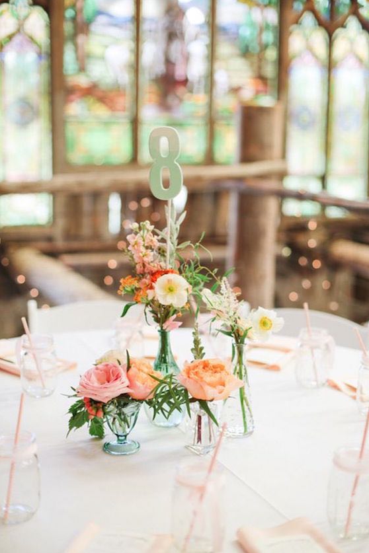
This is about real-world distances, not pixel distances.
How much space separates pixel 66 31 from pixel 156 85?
0.83 metres

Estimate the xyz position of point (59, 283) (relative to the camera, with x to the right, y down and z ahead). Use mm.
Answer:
(-748, 39, 4965)

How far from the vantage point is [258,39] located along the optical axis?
6.92 m

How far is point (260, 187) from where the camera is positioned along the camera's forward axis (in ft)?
13.1

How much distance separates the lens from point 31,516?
1.29m

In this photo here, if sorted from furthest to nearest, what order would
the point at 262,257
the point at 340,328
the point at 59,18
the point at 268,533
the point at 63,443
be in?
the point at 59,18
the point at 262,257
the point at 340,328
the point at 63,443
the point at 268,533

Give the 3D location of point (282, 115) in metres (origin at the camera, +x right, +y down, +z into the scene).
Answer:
(0.49, -0.80, 4.14)

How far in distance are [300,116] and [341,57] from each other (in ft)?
1.99

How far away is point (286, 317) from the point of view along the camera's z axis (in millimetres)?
2713

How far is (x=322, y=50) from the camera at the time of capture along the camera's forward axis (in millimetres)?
7052

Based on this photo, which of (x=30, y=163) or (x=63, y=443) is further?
(x=30, y=163)

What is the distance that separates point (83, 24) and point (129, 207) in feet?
4.80

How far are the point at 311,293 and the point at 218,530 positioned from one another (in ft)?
18.1

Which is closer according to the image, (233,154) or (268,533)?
(268,533)

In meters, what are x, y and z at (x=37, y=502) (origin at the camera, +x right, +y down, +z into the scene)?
(-0.23, 0.35, 1.30)

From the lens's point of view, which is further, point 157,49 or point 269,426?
point 157,49

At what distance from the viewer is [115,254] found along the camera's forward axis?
6602mm

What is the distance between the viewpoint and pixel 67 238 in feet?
21.5

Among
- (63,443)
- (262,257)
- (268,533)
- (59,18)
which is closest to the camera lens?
(268,533)

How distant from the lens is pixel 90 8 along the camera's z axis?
648 cm

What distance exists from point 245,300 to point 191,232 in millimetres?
2731

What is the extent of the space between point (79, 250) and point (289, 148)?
81.0 inches

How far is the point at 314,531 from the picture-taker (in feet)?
4.06
